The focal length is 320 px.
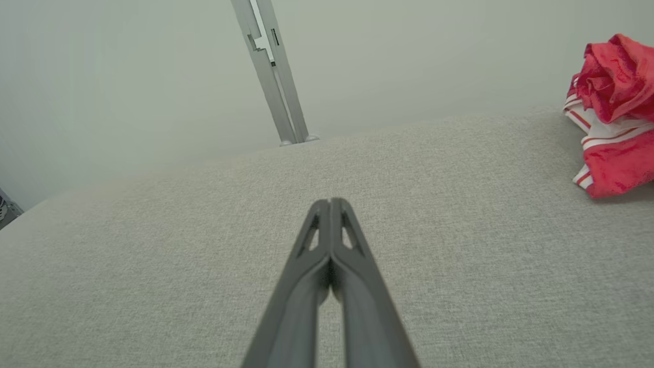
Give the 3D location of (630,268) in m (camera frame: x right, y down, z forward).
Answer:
(0.199, 0.055, 0.208)

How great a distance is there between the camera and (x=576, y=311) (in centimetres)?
19.5

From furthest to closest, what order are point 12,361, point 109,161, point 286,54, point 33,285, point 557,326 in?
point 109,161 > point 286,54 > point 33,285 > point 12,361 > point 557,326

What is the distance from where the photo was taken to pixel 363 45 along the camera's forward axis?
69.8cm

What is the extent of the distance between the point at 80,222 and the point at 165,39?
483 millimetres

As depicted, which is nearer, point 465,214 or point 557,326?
point 557,326

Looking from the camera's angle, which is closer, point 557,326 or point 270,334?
point 270,334

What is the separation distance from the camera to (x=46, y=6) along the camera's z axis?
27.02 inches

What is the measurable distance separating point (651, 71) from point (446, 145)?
0.183 m

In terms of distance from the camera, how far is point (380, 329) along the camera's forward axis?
64 millimetres

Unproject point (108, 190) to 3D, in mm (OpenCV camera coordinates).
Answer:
(-359, 11, 512)

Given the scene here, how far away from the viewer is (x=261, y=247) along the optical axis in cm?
29.9

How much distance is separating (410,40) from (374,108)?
0.168m

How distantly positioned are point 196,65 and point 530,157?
71.4cm

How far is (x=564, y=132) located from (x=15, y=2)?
1.101 m

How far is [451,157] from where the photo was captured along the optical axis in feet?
1.164

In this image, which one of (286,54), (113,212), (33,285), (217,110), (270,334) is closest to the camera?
(270,334)

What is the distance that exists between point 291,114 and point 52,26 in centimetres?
60.0

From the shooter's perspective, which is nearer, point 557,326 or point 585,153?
point 557,326

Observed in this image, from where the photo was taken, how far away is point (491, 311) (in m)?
0.207

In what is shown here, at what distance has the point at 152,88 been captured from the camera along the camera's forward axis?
0.786m

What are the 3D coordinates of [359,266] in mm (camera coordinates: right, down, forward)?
(8, 20, 78)

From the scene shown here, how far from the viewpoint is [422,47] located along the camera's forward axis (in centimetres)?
69.2
